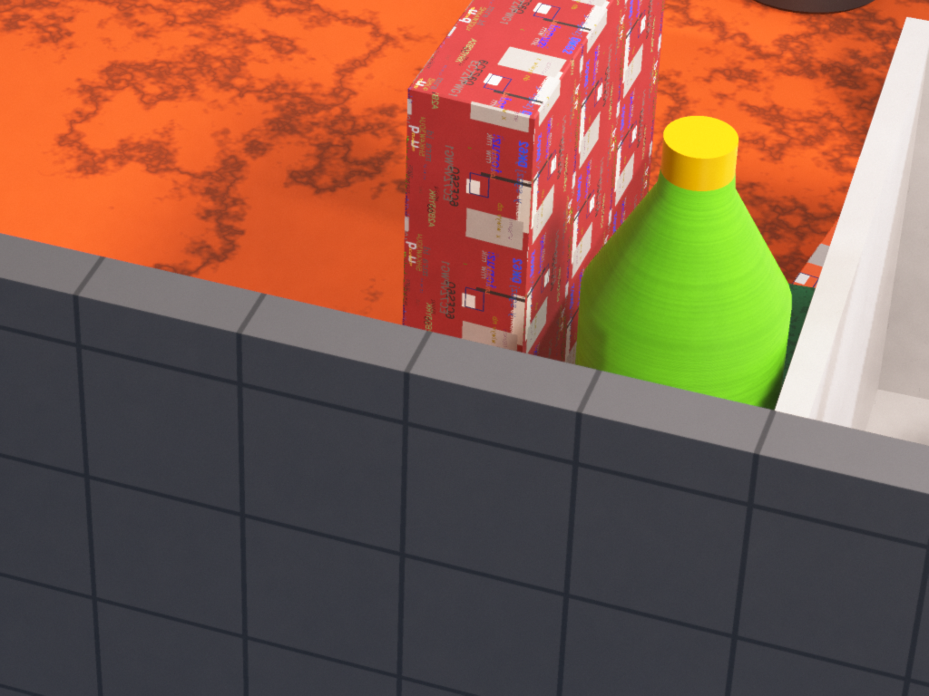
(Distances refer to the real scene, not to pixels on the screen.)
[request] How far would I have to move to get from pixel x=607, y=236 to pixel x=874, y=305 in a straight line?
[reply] 13 cm
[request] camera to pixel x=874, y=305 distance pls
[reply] 143 cm
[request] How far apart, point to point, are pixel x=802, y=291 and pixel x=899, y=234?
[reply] 9 cm
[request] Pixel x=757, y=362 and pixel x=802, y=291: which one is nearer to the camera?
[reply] pixel x=757, y=362
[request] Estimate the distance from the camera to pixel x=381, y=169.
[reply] 173 cm
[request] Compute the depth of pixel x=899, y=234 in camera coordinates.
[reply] 150 cm
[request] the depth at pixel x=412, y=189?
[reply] 129 cm
